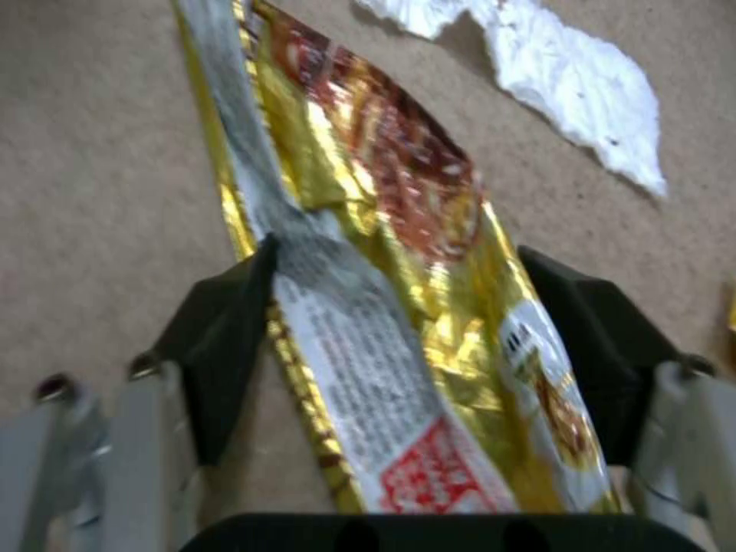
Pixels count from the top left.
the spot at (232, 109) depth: 13.8cm
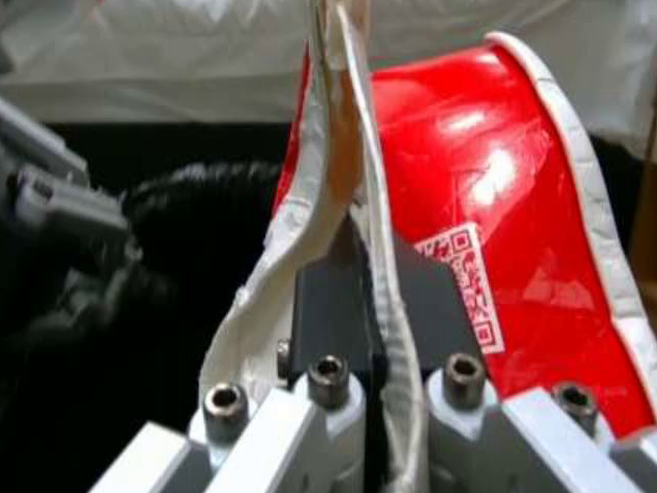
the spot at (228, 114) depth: 68.3cm
